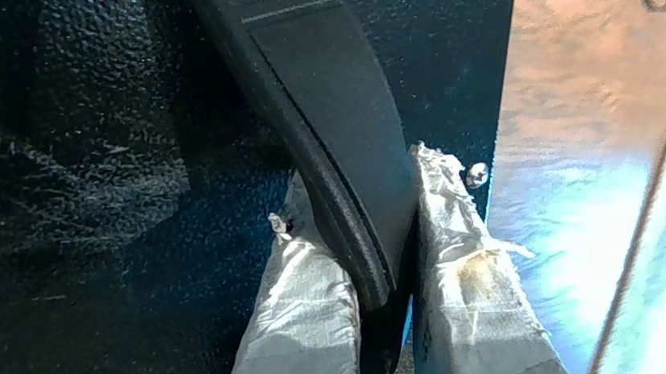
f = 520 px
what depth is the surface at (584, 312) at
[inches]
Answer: 29.4 inches
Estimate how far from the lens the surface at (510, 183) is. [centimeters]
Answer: 57.8 centimeters
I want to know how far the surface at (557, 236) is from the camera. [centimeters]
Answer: 64.6 centimeters
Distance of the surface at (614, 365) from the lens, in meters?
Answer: 0.855 meters
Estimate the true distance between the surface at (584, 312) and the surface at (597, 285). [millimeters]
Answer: 46 millimeters
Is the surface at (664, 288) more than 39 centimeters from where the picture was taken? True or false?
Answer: True
